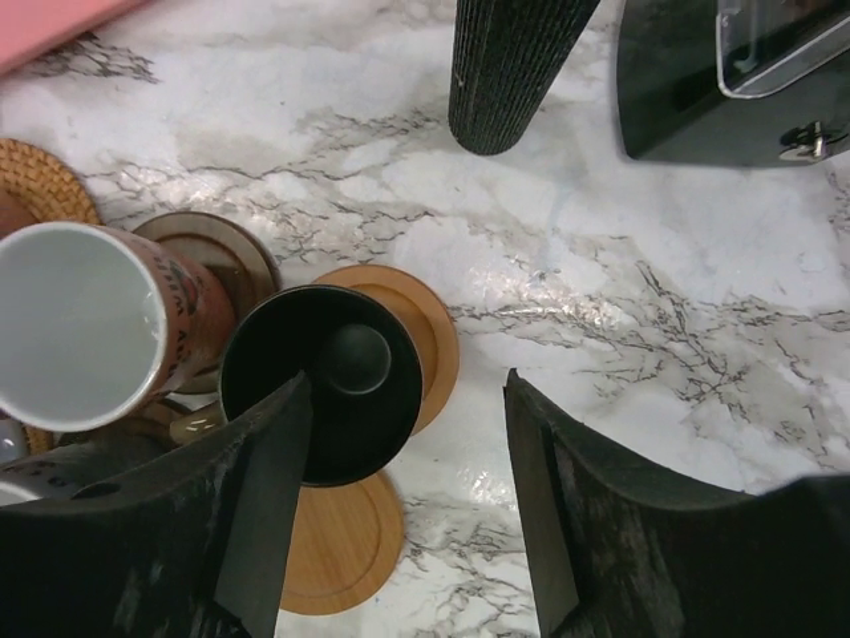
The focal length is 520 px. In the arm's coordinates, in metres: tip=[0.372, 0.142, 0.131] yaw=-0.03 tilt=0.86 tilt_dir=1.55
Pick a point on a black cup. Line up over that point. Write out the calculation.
Black cup: at (322, 386)
Spot straight below the gripper: (410, 381)
Gap right in the picture ≈ -0.046 m
Gap up in the picture ≈ -0.011 m
Picture right, in the arm's axes = (cos(yaw), sin(yaw)) = (cos(-0.03), sin(-0.03)) = (1.000, -0.030)
Picture up, in the arm's axes = (-sin(yaw), cos(yaw)) = (0.030, 1.000)
Move = gap right × picture right + gap up × picture up = -0.046 × (1.000, -0.030) + (-0.011) × (0.030, 1.000) = (-0.046, -0.010) m
Goal = tip + move = (0.372, 0.142) + (-0.046, -0.010) = (0.326, 0.132) m
Length of the move = √((-0.046)² + (-0.010)²) = 0.047 m
Lined up to begin with (within 0.02 m)? 0.047 ≥ 0.02, so no
